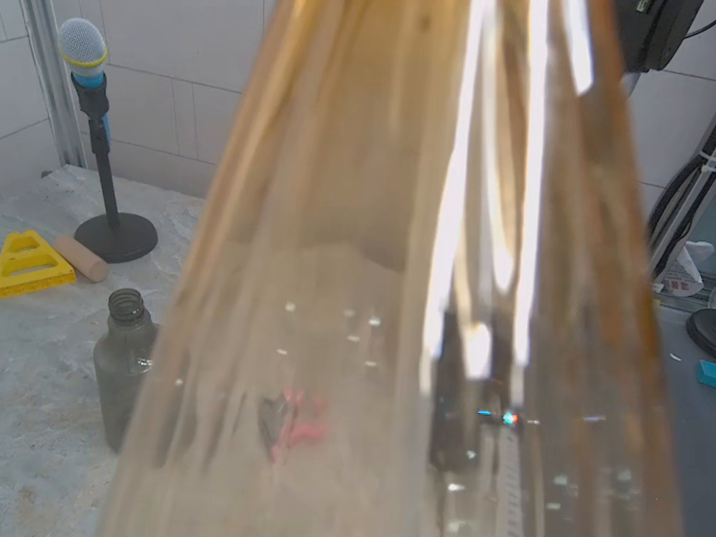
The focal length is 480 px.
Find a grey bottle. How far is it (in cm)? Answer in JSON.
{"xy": [122, 351], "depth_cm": 42.6}
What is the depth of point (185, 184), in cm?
88.9
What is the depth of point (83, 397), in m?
0.499
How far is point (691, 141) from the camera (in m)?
0.646
